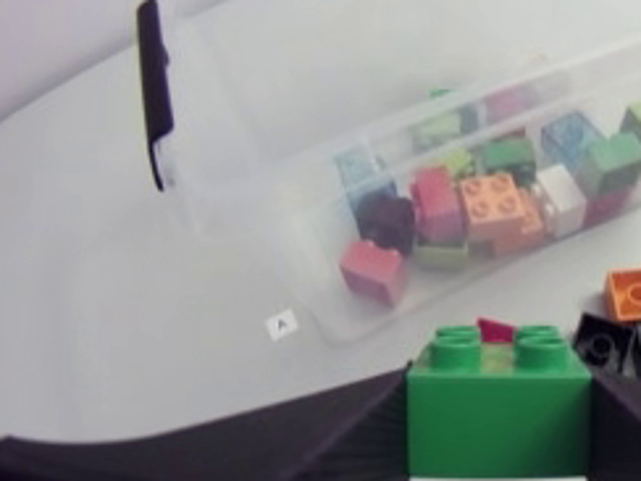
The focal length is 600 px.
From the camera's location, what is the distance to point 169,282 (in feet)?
1.34

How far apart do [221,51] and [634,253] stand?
0.922 feet

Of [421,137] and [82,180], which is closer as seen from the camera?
[421,137]

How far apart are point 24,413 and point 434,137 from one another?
35.5 centimetres

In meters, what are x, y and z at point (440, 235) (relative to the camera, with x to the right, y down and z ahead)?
(0.058, -0.003, 0.284)

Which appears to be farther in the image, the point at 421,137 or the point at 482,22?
the point at 482,22

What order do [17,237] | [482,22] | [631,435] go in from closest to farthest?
[631,435] < [482,22] < [17,237]

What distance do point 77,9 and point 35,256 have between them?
0.25m

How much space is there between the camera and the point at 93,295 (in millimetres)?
419

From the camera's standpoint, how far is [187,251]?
1.373ft

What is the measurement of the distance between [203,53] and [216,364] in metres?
0.18

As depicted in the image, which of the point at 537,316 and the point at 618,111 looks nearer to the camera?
the point at 618,111

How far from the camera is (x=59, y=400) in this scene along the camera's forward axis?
380 millimetres

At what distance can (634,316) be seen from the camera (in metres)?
0.29

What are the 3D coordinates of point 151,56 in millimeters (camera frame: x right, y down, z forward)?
(-77, -77, 245)

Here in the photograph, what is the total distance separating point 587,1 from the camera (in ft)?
1.15

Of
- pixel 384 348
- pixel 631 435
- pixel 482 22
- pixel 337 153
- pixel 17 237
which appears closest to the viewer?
pixel 631 435

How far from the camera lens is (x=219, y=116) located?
0.31m

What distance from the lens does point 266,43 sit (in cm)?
34.5

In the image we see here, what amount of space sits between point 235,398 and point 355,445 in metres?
0.29

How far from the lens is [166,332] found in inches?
15.22

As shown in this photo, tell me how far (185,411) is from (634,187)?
307 millimetres

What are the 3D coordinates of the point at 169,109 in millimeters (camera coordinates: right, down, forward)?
(-60, -49, 221)
